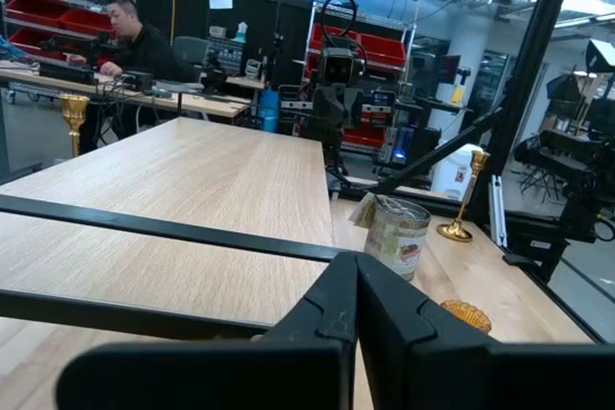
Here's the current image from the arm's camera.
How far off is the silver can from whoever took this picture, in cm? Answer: It's about 47.0 cm away.
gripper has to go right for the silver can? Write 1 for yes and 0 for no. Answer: 1
